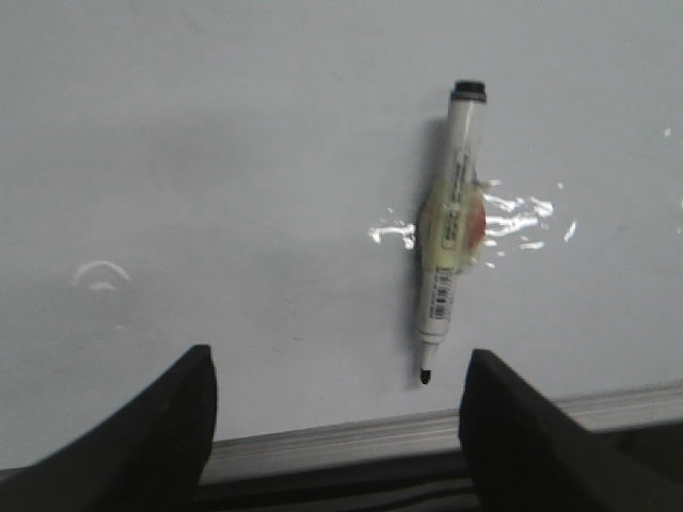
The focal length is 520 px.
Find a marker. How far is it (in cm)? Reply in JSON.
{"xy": [451, 228], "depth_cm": 22.4}
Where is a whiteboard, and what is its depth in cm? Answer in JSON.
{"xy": [209, 159], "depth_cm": 24.5}
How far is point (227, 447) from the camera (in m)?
0.255
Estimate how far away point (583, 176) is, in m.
0.250
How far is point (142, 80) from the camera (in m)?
0.242
